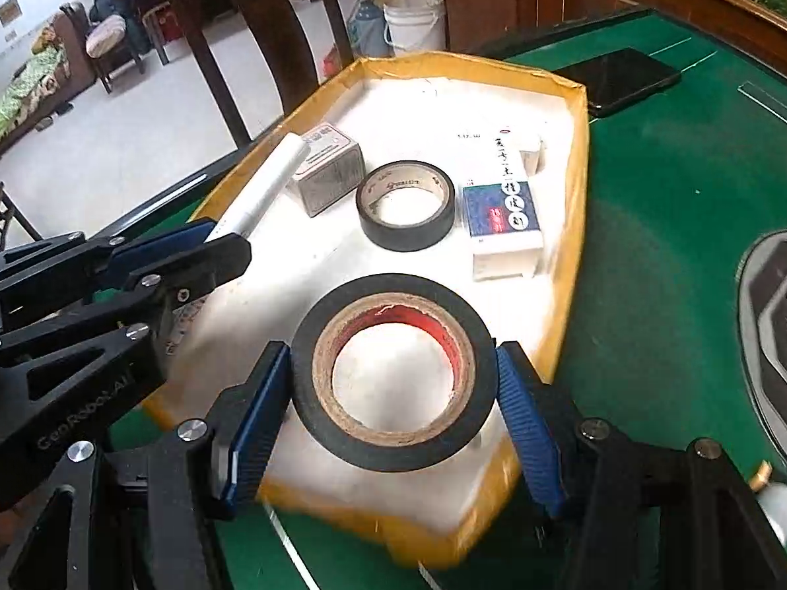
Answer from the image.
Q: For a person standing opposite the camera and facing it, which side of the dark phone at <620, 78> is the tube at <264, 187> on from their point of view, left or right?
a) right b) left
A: a
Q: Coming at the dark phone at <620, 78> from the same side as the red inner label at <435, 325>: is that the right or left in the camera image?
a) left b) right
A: a
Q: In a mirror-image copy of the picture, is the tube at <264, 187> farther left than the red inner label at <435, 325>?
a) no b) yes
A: a
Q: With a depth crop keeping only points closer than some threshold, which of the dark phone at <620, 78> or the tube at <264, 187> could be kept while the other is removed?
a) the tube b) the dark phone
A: a
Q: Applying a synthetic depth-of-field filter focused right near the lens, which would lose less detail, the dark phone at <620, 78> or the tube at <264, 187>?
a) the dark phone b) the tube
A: b
